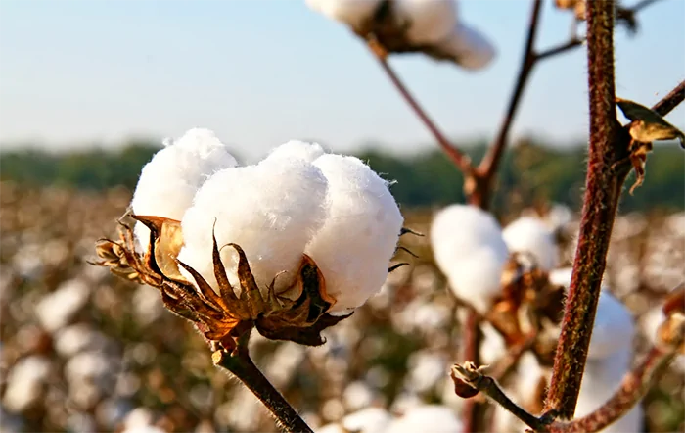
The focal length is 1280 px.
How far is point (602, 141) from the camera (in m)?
0.25
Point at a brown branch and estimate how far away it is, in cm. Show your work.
Pixel: (421, 113)
Edges: (368, 41), (469, 172)
Apparent size = sqrt((469 - 368)^2 + (172 - 41)^2) = 165 px
Physical size: about 6.0 cm
Distance = focal length * physical size / apparent size = 1280 * 6.0 / 165 = 46.5 cm
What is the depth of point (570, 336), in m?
0.25
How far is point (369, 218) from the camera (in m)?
0.25
